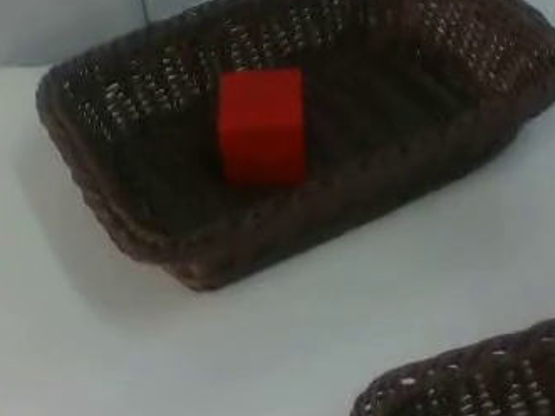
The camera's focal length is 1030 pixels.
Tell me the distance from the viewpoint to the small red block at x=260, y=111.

About 59.7 cm.

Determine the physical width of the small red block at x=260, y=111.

About 4.8 cm.

